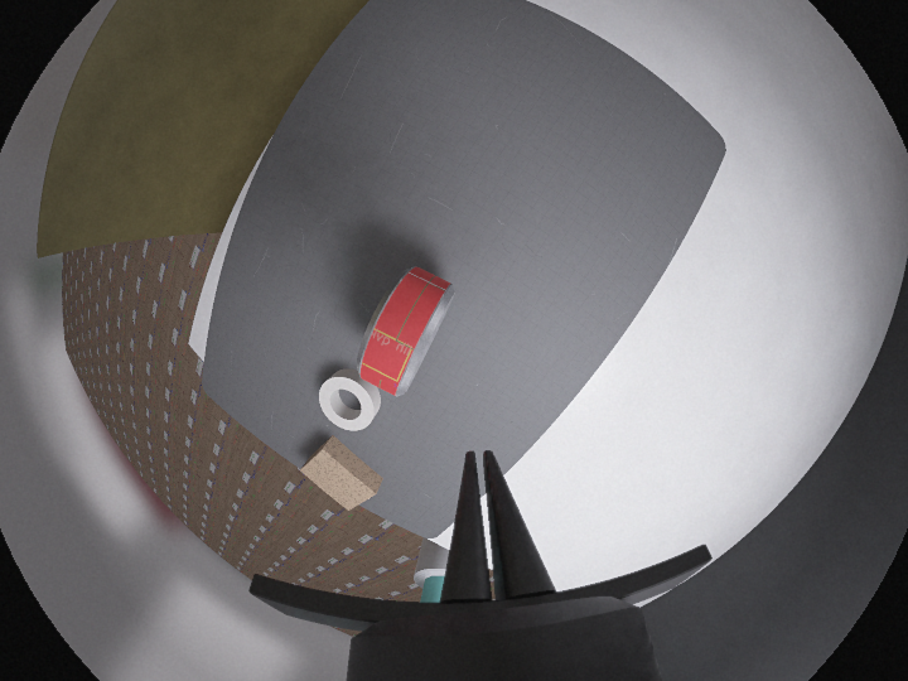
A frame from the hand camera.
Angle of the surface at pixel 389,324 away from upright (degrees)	71 degrees
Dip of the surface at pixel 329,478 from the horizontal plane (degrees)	0 degrees
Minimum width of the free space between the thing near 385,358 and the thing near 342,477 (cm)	11.9 cm
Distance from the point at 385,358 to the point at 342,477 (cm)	18.9 cm
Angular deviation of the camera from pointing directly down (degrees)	19 degrees
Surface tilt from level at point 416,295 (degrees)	50 degrees
